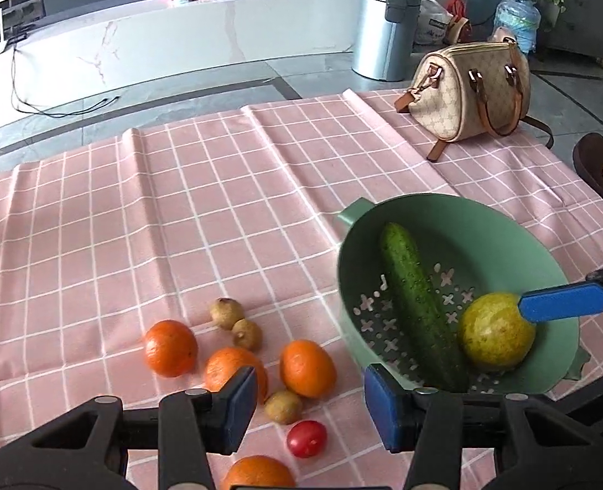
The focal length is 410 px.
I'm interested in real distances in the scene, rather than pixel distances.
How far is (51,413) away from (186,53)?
1573 mm

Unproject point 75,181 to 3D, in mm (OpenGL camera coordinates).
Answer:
(-280, 84, -457)

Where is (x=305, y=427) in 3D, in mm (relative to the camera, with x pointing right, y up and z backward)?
(2, -122, -259)

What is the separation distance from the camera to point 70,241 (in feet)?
1.275

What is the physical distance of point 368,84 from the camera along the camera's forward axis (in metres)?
1.586

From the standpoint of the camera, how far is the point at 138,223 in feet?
1.340

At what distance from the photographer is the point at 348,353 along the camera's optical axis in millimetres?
320

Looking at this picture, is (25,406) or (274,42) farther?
(274,42)

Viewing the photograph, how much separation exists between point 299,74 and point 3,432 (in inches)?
63.34

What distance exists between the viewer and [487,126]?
531 millimetres

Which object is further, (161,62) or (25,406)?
(161,62)

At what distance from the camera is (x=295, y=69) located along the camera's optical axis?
163.0cm

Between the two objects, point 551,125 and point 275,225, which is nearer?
point 275,225

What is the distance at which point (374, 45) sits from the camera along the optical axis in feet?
4.961

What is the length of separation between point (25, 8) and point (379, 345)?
1.846m

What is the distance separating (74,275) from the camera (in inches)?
14.13

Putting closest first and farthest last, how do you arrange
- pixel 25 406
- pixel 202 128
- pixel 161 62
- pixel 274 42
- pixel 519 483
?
pixel 519 483, pixel 25 406, pixel 202 128, pixel 161 62, pixel 274 42

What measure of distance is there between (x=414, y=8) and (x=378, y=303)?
1476 mm

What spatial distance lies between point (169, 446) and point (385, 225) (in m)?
0.286

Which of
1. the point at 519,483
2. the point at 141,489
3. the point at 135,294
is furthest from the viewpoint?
the point at 135,294

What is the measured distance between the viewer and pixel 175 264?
0.375m

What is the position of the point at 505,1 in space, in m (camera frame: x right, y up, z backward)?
(1.183, 1.467, -1.922)

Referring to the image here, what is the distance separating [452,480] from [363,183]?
431 millimetres
